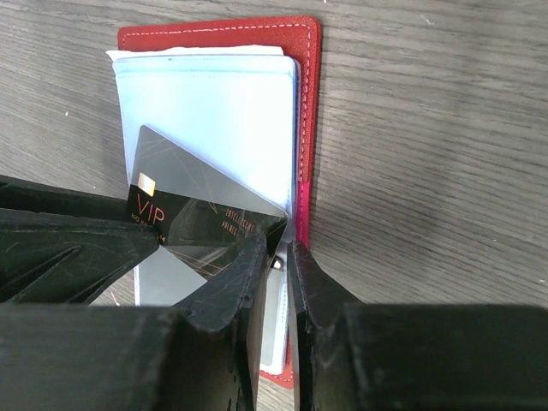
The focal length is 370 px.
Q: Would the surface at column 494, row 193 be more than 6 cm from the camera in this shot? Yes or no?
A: Yes
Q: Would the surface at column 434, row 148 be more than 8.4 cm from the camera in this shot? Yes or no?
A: Yes
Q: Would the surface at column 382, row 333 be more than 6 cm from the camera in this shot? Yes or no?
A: No
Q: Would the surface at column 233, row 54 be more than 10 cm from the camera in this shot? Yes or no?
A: Yes
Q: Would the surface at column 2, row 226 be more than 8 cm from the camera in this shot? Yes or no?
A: Yes
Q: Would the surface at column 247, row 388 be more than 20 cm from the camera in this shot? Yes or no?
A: No
